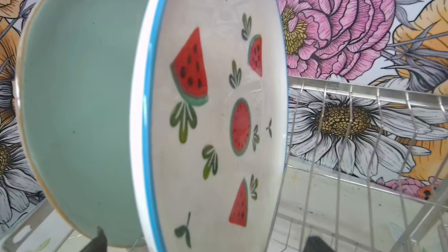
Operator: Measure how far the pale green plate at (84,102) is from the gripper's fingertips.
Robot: Close to 10.3 centimetres.
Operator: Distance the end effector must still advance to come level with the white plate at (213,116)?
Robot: 5.7 centimetres along the approach axis.
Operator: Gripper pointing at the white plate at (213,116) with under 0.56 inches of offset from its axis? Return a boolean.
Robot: False
